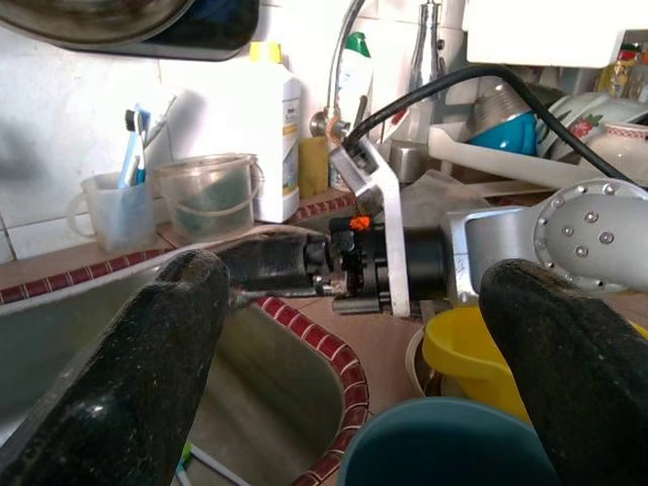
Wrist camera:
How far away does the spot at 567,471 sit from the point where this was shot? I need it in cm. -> 7 cm
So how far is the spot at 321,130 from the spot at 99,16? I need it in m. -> 0.35 m
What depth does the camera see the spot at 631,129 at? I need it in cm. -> 56 cm
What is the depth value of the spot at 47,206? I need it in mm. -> 442 mm
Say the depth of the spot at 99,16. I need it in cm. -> 37 cm
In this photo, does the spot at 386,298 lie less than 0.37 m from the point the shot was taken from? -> yep
